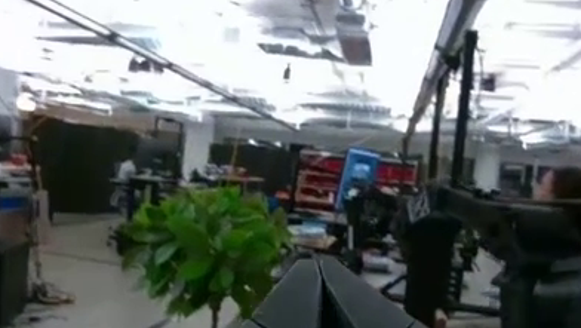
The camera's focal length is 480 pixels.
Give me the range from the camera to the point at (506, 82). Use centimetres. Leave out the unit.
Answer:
485
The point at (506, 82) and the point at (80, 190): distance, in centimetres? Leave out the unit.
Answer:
477
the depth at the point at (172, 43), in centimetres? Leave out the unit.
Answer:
547
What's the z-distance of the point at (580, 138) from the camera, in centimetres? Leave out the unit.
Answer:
476
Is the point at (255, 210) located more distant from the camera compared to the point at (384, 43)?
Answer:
No
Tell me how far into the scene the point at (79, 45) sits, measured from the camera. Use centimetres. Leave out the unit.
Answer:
541
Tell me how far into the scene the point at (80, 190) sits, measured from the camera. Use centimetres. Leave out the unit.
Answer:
554
